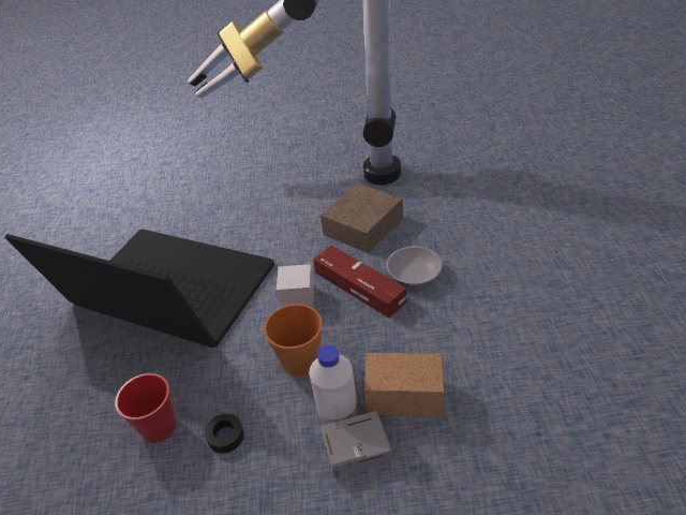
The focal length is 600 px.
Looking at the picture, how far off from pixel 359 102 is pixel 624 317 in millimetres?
911

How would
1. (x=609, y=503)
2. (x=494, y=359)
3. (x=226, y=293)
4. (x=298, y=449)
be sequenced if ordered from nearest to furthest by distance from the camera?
(x=609, y=503)
(x=298, y=449)
(x=494, y=359)
(x=226, y=293)

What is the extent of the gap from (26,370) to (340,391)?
58.4cm

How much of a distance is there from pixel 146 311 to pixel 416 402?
1.560 ft

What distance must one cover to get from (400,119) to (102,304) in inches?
34.22

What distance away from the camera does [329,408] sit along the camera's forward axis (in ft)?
2.85

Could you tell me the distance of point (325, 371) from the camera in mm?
834

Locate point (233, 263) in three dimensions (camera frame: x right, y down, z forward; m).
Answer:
(-0.217, 0.012, 1.171)

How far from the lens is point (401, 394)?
863 mm

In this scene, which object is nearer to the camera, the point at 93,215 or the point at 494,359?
the point at 494,359

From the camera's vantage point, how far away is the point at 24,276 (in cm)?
121.9

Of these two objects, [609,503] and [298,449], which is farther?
[298,449]

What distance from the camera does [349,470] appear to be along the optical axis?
834 mm

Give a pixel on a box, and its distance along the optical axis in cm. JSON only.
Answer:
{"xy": [362, 217], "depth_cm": 117.5}

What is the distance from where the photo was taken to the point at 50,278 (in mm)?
1058

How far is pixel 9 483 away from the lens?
2.849ft

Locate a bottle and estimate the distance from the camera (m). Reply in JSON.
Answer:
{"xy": [332, 385], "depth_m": 0.835}

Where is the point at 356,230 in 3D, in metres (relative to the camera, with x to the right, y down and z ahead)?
(0.025, -0.052, 1.152)

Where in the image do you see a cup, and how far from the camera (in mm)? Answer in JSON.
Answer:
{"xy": [144, 402], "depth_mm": 916}

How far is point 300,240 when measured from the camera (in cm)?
122.1
